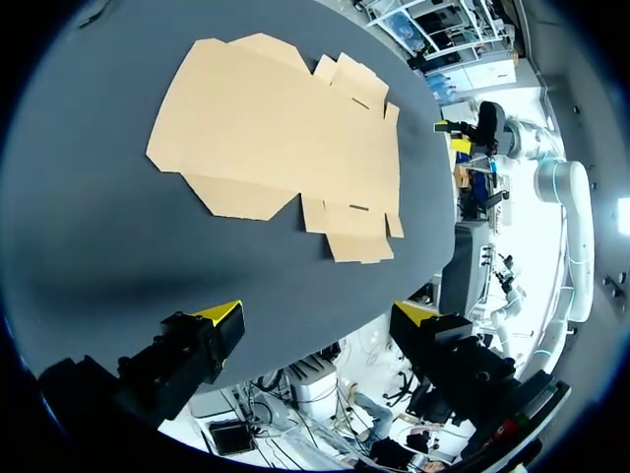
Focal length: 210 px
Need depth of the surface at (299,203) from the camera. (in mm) about 245 mm
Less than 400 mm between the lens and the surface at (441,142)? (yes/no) no
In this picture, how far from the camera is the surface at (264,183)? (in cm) about 21.5 cm
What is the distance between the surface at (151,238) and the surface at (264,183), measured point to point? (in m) about 0.131 m
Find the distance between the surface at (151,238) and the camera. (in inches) about 5.7 in
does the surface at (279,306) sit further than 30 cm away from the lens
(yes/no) no
